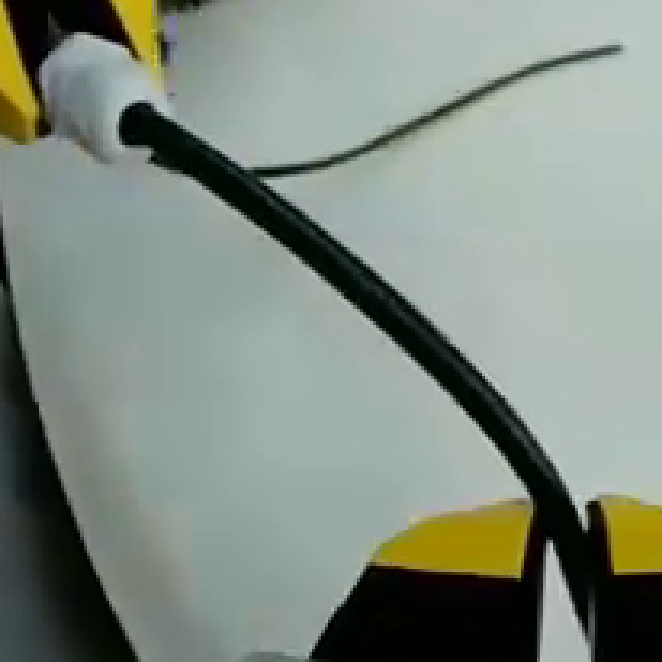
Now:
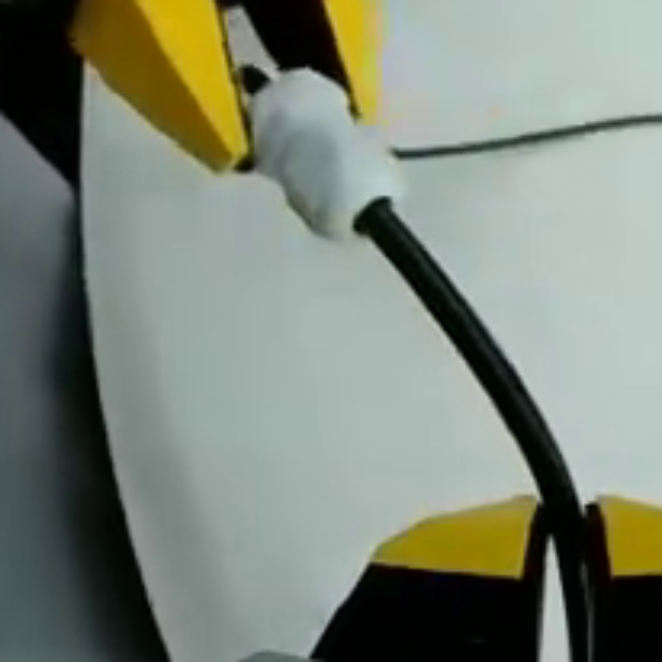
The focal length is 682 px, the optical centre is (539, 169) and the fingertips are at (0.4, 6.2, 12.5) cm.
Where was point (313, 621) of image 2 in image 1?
[310, 626]
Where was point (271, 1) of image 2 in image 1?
[65, 0]
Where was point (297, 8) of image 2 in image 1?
[94, 2]
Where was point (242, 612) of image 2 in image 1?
[225, 642]
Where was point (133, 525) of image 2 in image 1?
[107, 583]
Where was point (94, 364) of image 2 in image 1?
[50, 448]
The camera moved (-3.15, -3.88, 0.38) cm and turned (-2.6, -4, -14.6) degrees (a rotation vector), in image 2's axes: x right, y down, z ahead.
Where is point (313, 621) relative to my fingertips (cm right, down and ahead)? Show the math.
Same point in image 1: (310, 626)
Lens distortion: too large to triangulate
Depth by eye ≈ 20.8 cm
Right of the camera ≈ -8.6 cm
Down from the camera ≈ 17.3 cm
Offset = (right, down, depth) - fingertips = (-8.6, 17.3, 20.8) - (0.4, 6.2, 12.5) = (-9.0, 11.1, 8.3) cm
If I closed now, would that point be between the fingertips? no
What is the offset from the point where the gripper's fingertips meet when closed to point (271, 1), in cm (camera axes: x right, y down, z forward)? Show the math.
Same point in image 1: (65, 0)
Lens distortion: too large to triangulate
Depth by eye ≈ 14.2 cm
Right of the camera ≈ -6.0 cm
Down from the camera ≈ -3.8 cm
Offset = (right, down, depth) - fingertips = (-6.0, -3.8, 14.2) - (0.4, 6.2, 12.5) = (-6.4, -10.0, 1.7) cm
If I closed now, would that point be between the fingertips? no
